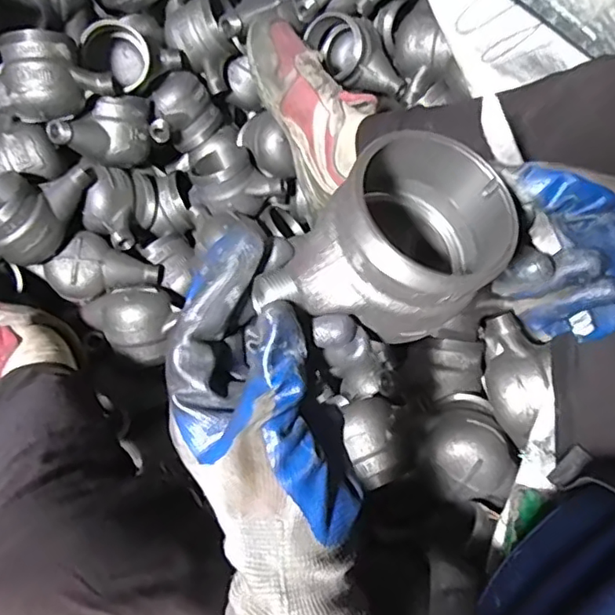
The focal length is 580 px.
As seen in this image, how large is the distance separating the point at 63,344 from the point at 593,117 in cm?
51.5

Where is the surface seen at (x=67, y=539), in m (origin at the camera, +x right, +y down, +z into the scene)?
(-0.121, 0.116, 0.292)

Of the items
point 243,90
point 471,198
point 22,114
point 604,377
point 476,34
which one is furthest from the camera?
point 243,90

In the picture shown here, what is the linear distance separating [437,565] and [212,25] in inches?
25.07

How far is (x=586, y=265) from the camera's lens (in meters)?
0.30

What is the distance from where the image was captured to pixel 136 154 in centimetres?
70.1

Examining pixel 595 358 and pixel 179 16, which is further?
pixel 179 16

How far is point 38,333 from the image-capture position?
1.871ft

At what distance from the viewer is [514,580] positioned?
31.5cm

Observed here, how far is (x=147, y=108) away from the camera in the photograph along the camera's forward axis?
700 mm

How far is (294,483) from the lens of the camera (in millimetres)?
236

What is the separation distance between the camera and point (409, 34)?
68.4 cm

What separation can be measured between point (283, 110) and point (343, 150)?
84mm

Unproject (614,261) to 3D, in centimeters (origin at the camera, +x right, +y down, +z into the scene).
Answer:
(15.8, -2.4, 30.1)

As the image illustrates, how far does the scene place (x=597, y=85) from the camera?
0.38 metres

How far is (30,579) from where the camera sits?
0.905 feet

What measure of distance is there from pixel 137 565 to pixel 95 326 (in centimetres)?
42.8

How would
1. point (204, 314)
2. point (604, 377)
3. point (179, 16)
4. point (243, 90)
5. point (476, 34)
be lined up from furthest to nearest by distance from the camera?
point (243, 90), point (179, 16), point (476, 34), point (604, 377), point (204, 314)

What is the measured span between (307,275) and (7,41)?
53.5cm

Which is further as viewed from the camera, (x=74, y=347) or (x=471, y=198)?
(x=74, y=347)

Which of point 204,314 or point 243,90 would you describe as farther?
point 243,90

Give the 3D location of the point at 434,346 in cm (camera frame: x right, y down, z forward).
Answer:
(12.7, 3.9, 58.5)

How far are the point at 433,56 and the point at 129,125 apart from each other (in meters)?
0.36
